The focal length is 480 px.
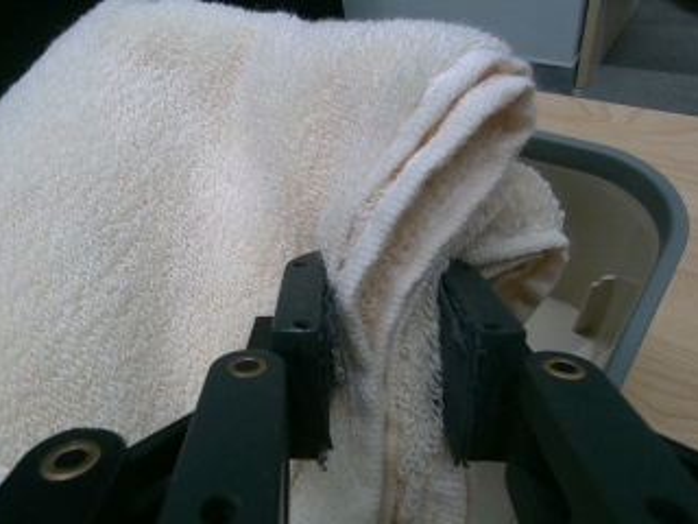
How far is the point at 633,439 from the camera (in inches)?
2.20

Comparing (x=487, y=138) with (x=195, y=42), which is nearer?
(x=487, y=138)

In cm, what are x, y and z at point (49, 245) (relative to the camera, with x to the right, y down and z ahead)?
(-7.1, -0.4, 11.0)

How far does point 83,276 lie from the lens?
0.356ft

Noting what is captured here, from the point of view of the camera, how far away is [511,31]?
122.2 centimetres

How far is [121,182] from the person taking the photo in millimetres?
110

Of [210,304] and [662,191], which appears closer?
[210,304]

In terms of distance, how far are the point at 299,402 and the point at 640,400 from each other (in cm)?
18.4

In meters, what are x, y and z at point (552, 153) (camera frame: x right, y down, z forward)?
(0.078, -0.042, 0.184)

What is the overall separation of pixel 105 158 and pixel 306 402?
0.079 m

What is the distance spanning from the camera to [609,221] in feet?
0.591

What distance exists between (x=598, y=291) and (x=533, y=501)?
150 millimetres

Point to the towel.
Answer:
(384, 315)

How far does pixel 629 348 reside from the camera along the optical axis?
12.5 centimetres

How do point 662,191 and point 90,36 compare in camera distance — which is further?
point 662,191

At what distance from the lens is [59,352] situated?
108 mm

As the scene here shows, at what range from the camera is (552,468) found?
0.195 ft

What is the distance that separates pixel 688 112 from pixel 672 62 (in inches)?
8.47
